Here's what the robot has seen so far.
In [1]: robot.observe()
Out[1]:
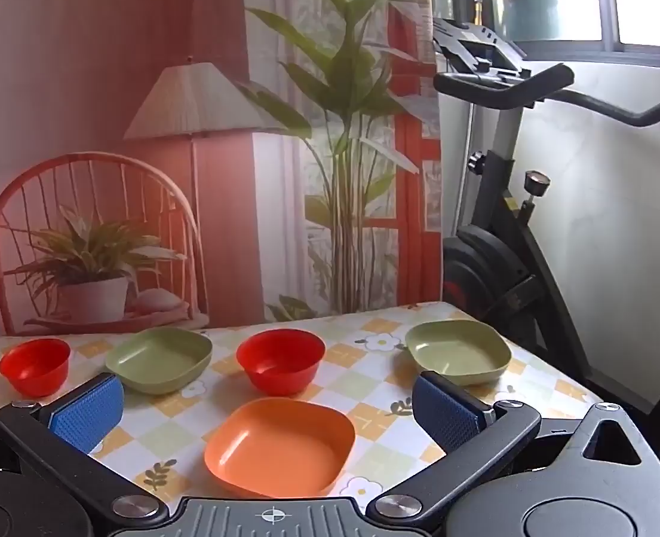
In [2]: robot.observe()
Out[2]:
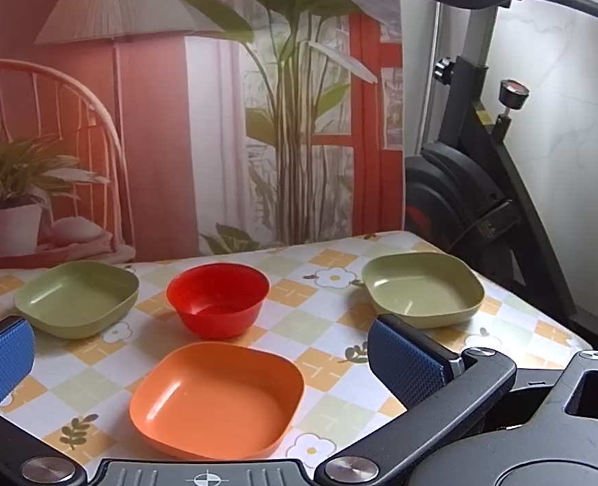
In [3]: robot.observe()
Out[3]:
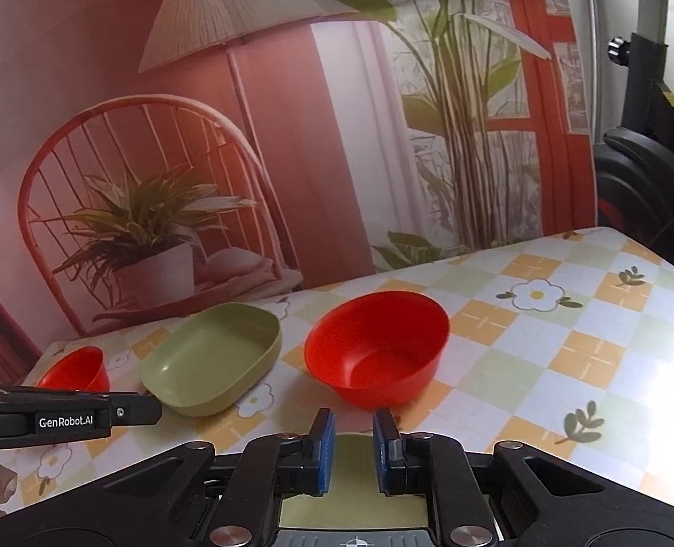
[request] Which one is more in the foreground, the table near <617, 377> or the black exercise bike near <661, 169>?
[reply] table
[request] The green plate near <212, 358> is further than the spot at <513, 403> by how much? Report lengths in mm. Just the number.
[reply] 152
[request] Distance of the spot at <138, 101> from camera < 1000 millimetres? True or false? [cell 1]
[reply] True
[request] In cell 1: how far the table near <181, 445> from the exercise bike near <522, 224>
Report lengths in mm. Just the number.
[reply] 764
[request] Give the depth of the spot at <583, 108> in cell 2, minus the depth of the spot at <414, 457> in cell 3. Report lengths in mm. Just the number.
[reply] 877
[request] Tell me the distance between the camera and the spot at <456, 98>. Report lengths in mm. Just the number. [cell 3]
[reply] 526
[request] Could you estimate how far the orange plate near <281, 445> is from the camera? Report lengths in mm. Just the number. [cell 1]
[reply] 478
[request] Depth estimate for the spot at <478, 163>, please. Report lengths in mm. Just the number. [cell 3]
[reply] 572
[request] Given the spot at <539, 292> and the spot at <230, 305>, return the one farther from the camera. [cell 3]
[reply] spot at <230, 305>
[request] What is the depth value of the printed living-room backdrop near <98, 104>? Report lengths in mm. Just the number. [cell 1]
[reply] 646
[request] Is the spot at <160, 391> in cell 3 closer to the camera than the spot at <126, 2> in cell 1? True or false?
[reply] True
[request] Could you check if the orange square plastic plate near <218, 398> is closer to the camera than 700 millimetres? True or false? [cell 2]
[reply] True
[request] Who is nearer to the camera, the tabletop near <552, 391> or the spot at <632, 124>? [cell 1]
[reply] tabletop near <552, 391>
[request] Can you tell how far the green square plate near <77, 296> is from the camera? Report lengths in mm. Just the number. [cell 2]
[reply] 642
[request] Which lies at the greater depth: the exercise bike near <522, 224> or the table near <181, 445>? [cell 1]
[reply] exercise bike
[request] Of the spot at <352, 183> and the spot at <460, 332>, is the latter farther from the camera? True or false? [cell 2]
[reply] False
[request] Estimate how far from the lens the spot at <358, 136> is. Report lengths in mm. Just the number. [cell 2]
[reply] 911
